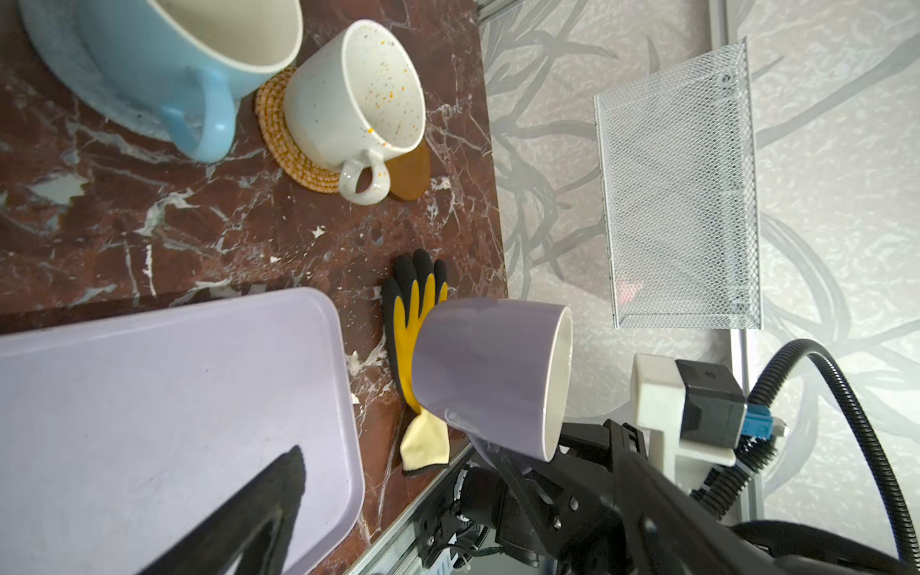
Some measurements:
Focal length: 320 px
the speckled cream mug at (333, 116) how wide 11.8cm.
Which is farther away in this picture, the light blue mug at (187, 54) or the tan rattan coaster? The tan rattan coaster.
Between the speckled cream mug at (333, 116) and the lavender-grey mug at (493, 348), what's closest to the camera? The lavender-grey mug.
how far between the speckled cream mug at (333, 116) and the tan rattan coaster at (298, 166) 7.5cm.
